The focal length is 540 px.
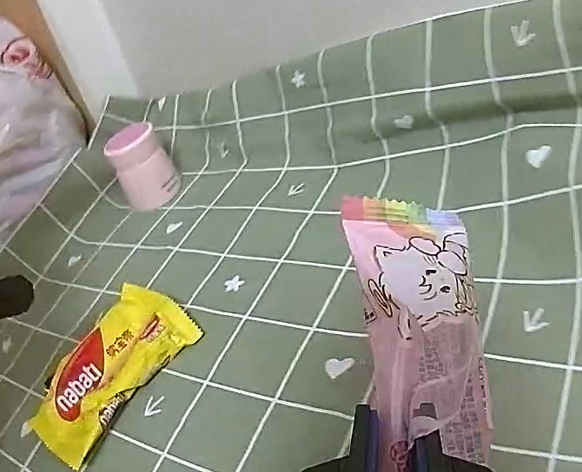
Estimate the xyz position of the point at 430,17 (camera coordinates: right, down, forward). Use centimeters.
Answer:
(8.7, -14.8, 32.9)

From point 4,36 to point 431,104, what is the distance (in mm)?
406

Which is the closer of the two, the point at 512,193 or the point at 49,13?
the point at 512,193

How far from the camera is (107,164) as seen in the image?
0.506 metres

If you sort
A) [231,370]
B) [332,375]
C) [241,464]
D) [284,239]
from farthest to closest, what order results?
1. [284,239]
2. [231,370]
3. [332,375]
4. [241,464]

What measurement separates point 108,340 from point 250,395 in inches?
4.09

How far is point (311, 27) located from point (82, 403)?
12.25 inches

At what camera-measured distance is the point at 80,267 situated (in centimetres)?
44.9

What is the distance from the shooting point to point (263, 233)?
0.389 meters

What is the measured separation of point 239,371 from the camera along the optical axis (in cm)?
29.7

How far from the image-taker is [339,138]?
40.6cm

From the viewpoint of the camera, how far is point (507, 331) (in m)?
0.255

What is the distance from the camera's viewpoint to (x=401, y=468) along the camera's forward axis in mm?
101

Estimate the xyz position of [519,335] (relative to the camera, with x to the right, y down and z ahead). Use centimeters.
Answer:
(11.5, 5.0, 25.1)

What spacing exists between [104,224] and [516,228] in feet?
1.207

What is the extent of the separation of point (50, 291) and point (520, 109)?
1.299 feet

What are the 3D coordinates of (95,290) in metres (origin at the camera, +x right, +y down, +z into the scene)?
(-0.160, 0.040, 0.414)

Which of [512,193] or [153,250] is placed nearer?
[512,193]

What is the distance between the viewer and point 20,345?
1.294ft

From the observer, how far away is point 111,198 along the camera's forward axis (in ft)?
1.674

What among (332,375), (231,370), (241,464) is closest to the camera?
(241,464)

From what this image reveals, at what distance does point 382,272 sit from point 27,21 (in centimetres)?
50.6
